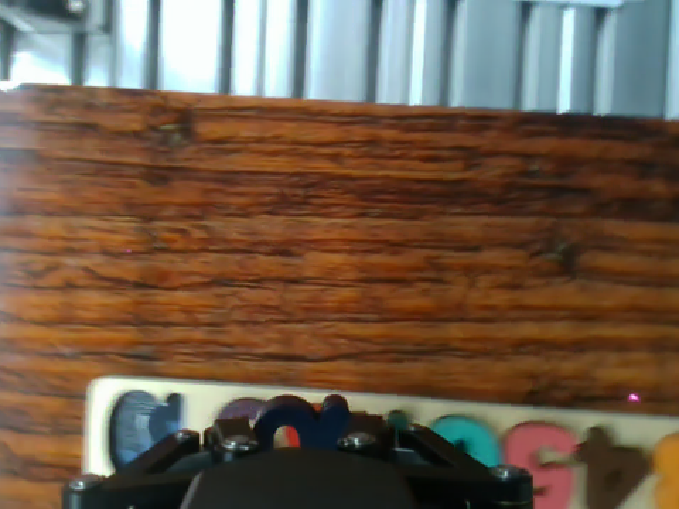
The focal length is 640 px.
In camera coordinates, the board seen at [98, 410] has a depth of 33.7 centimeters.
The depth at the spot at [461, 226] is 34.7 centimeters.
From the lens, the spot at [570, 40] is about 34.9 centimeters away.
Judging by eye, the spot at [99, 328] is 34.1 centimeters from the camera.
The spot at [212, 37] lies at roughly 34.1 centimeters from the camera.
Relative to the camera, the spot at [103, 79] sits at a depth of 33.9 centimeters.
The depth of the spot at [106, 410] is 33.6 centimeters.
The range from the camera to the spot at [603, 325] is 35.0 centimeters.
